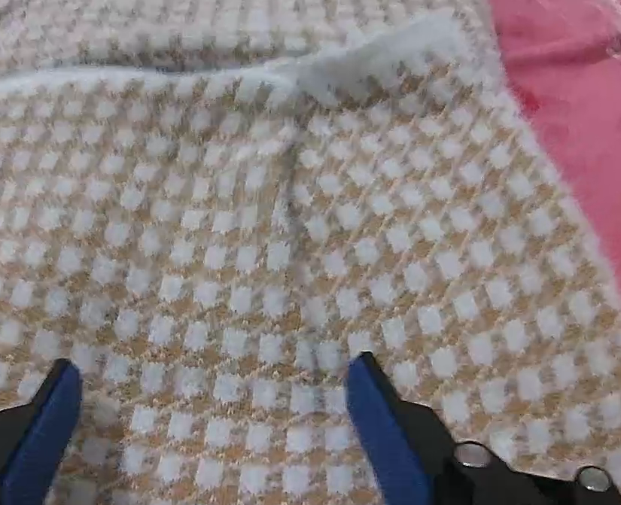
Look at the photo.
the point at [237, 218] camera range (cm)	15.1
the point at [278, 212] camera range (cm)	15.1
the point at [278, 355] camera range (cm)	13.0
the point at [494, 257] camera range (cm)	13.3
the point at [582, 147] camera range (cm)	19.5
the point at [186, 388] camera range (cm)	12.4
